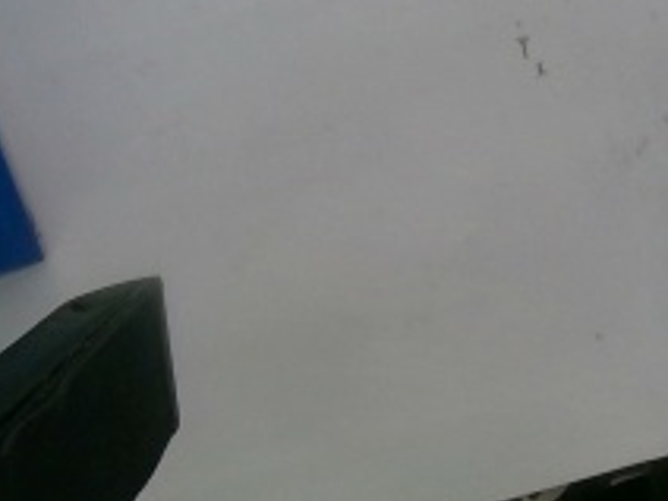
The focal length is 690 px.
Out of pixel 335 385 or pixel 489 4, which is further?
pixel 335 385

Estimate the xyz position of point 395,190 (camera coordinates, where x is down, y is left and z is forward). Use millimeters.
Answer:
(-21, -22, 243)

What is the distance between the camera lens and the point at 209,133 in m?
0.245

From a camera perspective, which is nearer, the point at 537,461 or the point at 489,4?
the point at 489,4

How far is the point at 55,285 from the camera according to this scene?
25.7 centimetres

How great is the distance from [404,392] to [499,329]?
42mm

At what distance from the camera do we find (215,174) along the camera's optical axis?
0.247 metres

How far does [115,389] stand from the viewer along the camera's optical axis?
0.276ft

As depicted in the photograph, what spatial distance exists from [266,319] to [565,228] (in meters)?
0.114

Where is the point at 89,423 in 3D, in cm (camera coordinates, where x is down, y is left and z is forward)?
(1.9, 2.7, 7.9)

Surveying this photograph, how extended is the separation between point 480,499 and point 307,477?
0.067 meters

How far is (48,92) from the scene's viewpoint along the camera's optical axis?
24.7 cm

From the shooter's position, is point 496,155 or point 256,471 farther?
point 256,471

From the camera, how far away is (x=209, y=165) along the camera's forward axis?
0.247 meters

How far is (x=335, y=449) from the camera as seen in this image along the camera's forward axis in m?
0.259

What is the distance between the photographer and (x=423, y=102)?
0.238 meters

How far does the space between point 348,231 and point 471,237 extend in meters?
0.044

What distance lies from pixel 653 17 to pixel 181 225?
181 millimetres

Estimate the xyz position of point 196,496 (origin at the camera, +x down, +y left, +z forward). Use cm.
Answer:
(9.4, 5.1, 26.6)

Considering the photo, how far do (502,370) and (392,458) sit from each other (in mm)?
54

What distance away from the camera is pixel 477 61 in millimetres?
235
